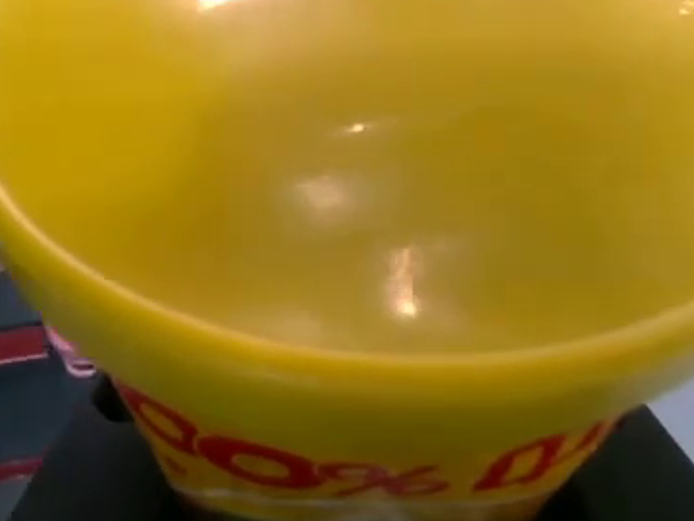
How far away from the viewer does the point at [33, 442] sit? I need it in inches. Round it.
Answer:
~38 inches
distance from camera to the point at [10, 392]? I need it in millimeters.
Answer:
~986 millimeters
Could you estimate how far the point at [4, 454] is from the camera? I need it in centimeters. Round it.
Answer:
~96 centimeters
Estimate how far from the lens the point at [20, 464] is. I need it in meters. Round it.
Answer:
~0.96 meters
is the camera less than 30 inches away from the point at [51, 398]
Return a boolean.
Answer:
false
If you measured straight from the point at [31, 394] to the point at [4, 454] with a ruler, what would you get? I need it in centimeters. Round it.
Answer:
~10 centimeters
